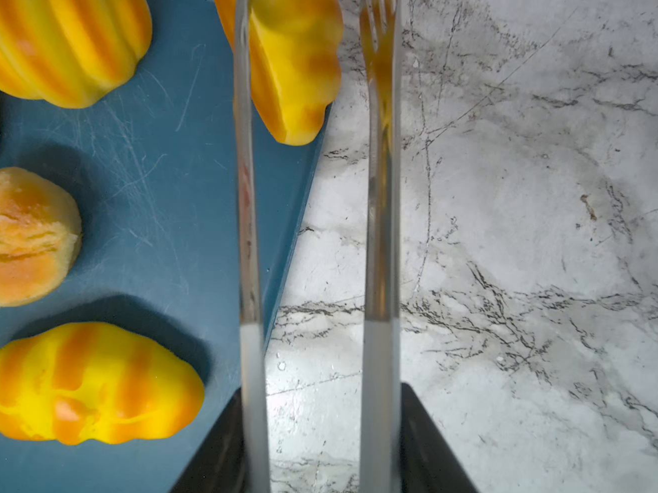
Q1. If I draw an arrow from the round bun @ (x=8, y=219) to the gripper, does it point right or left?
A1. right

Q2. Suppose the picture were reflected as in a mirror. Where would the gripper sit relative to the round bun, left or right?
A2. left

